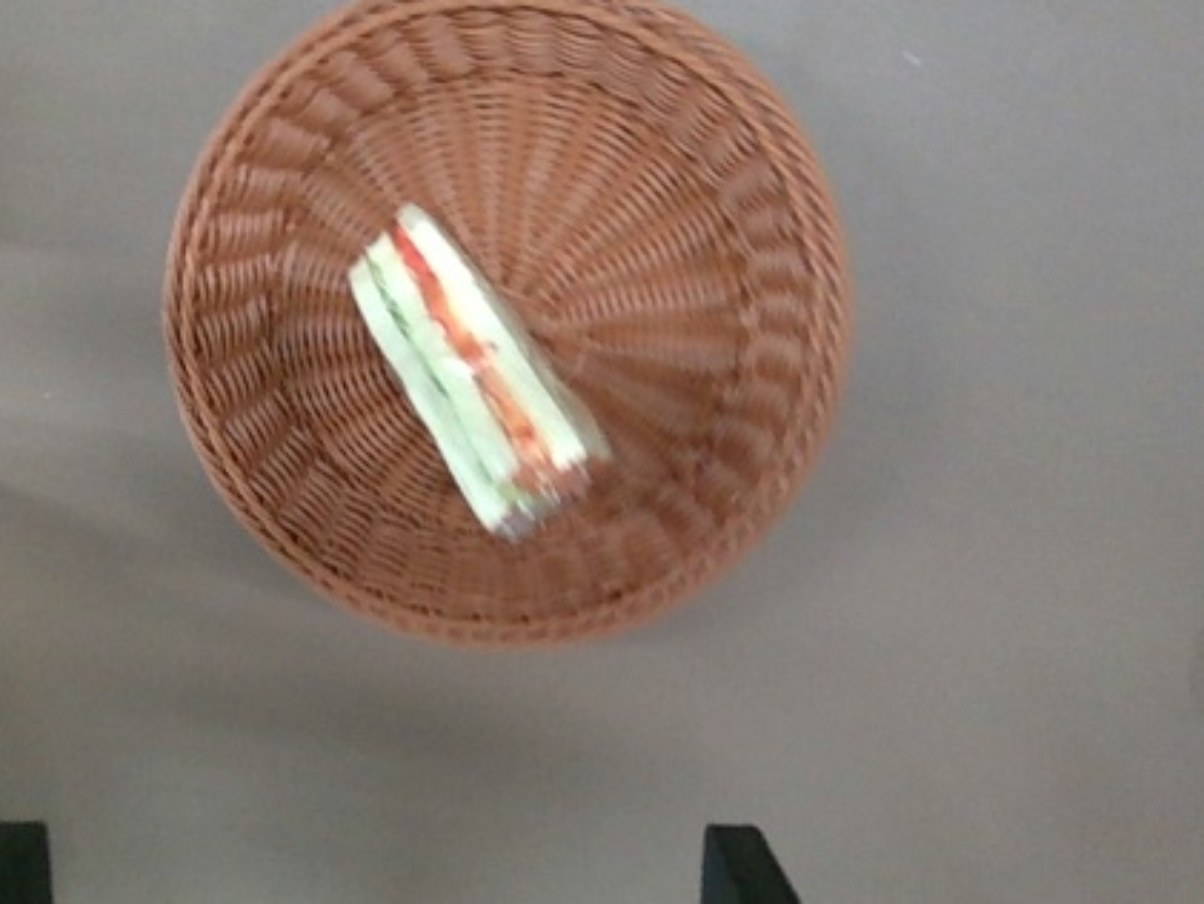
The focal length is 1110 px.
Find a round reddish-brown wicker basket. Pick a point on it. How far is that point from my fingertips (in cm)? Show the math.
Where the fingertips would meet: pixel (385, 842), depth ~ 16.3 cm
Round reddish-brown wicker basket: pixel (693, 155), depth ~ 48.9 cm
Ahead = object depth - fingertip depth = 48.9 - 16.3 = 32.6 cm
Right of the fingertips ~ 11.1 cm
Down from the fingertips ~ -19.8 cm
Distance = sqrt(ahead**2 + right**2 + down**2) = sqrt(32.6**2 + 11.1**2 + (-19.8)**2) = 39.7 cm
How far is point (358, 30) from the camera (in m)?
0.444
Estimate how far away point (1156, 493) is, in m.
0.537
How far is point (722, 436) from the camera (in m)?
0.516
